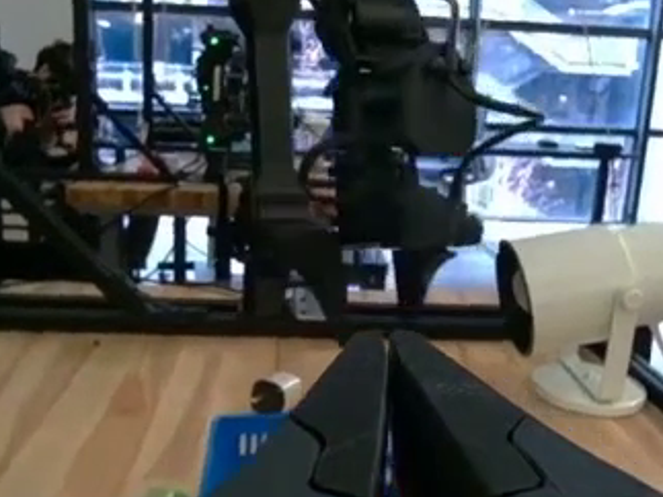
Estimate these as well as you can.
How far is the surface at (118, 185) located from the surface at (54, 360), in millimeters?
Roughly 1170 mm.
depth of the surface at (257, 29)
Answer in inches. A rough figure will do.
27 in.
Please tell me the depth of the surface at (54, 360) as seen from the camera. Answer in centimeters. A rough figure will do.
Estimated at 65 cm.
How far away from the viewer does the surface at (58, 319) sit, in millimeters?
Roughly 732 mm.
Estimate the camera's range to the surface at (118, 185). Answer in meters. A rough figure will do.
Maybe 1.76 m.
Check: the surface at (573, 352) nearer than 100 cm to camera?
yep
